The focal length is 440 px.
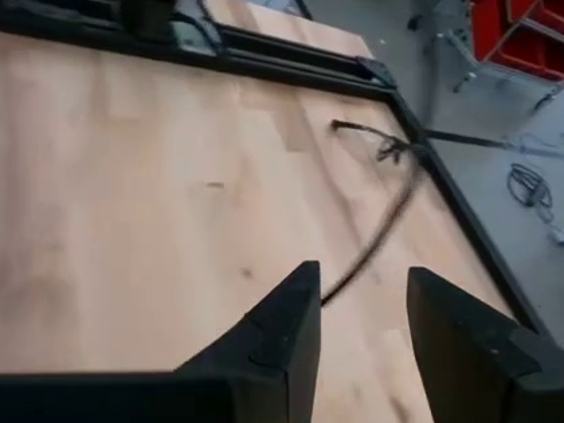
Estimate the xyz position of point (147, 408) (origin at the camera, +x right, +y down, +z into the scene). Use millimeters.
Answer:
(-11, 16, 36)

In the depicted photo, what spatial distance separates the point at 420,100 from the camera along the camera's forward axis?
2536mm

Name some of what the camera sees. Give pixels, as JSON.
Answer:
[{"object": "strand", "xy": [371, 249]}]

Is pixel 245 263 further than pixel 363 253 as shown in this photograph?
No

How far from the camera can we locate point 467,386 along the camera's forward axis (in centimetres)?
6.9

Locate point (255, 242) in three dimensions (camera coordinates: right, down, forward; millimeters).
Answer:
(-23, 28, 398)

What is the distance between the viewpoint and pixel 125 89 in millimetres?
441

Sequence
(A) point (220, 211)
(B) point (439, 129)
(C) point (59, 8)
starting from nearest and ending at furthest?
1. (A) point (220, 211)
2. (C) point (59, 8)
3. (B) point (439, 129)

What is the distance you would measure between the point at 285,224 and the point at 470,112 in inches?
107.54

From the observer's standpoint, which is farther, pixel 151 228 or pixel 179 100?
pixel 179 100

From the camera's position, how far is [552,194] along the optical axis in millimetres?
2598

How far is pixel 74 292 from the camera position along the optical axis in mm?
308

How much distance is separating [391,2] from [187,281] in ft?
11.684

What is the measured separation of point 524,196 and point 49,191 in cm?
260.3

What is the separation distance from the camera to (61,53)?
434 millimetres

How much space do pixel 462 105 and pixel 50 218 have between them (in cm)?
289.2

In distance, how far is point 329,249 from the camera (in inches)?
17.01

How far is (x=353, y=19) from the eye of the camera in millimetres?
2798
